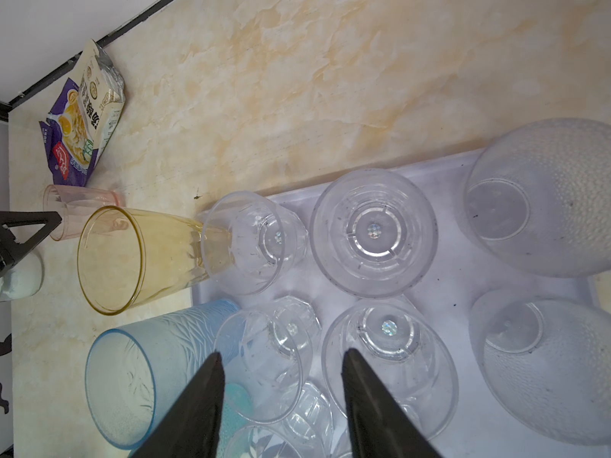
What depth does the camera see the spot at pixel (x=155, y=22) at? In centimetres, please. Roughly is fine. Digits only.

37

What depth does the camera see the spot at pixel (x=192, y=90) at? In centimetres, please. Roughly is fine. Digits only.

35

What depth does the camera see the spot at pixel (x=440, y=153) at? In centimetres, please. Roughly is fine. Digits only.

25

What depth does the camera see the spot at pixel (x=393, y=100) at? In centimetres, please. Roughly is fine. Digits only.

26

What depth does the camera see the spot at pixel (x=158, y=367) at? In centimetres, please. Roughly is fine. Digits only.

18

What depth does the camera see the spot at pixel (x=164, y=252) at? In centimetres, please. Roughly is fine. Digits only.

20

